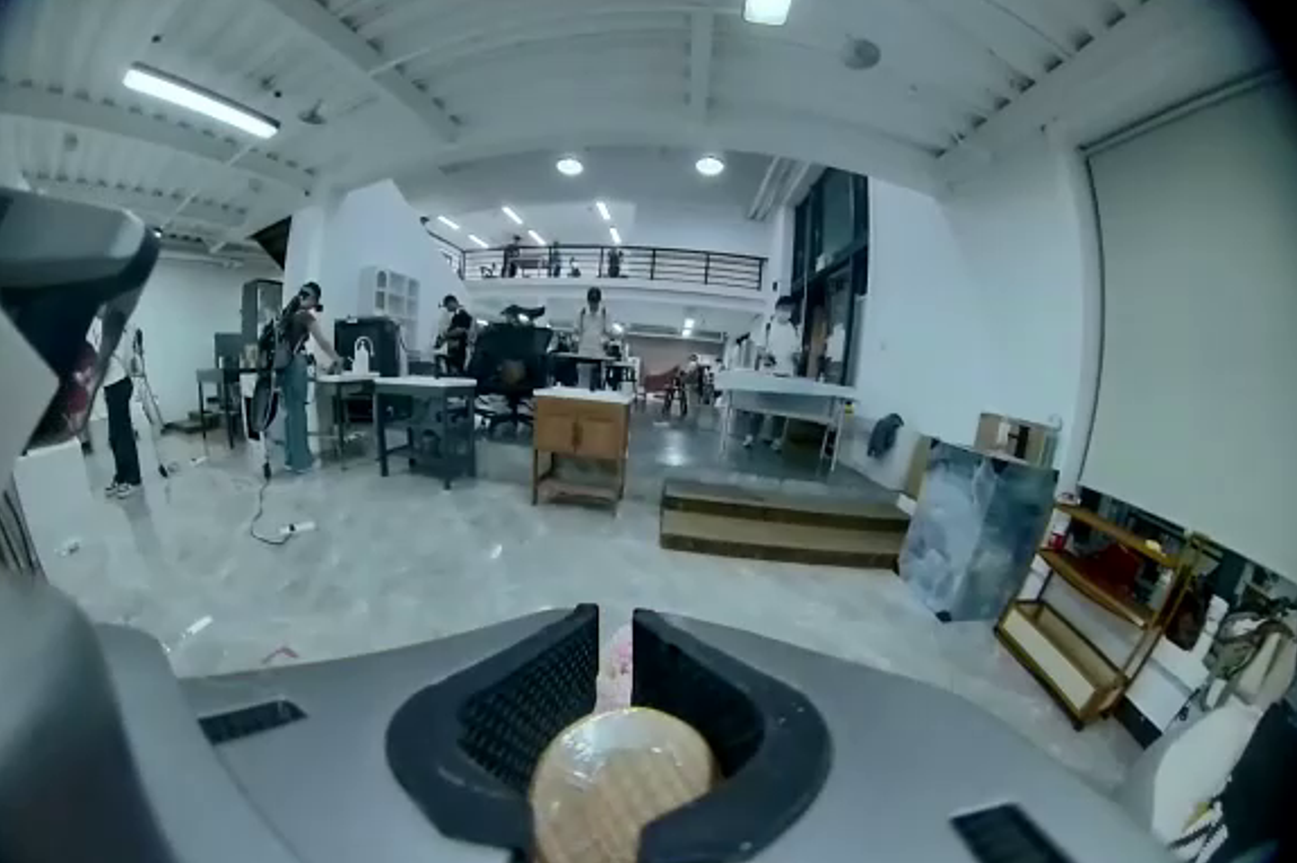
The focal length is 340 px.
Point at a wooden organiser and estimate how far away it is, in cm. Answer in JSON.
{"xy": [577, 423], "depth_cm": 213.5}
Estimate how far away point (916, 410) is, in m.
2.223
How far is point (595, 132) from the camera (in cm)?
200.8
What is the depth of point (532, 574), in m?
1.504
